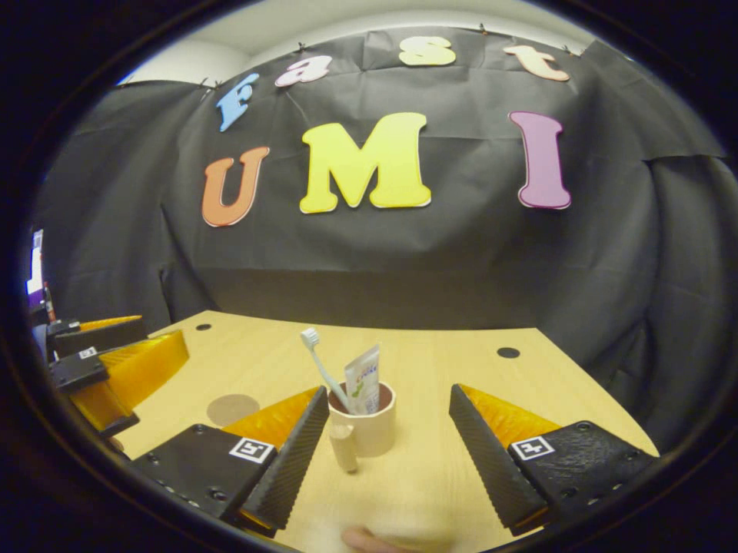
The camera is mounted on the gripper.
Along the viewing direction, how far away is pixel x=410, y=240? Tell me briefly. Around 58 centimetres.
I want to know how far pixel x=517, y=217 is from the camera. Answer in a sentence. I'd estimate 49 centimetres.
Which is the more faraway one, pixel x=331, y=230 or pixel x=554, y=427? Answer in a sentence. It's pixel x=331, y=230.
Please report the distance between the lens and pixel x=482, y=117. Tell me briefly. 47 centimetres, roughly.
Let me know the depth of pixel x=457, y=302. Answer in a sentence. The camera is 58 centimetres from pixel x=457, y=302.
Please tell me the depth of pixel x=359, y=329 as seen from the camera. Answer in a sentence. The depth is 63 centimetres.
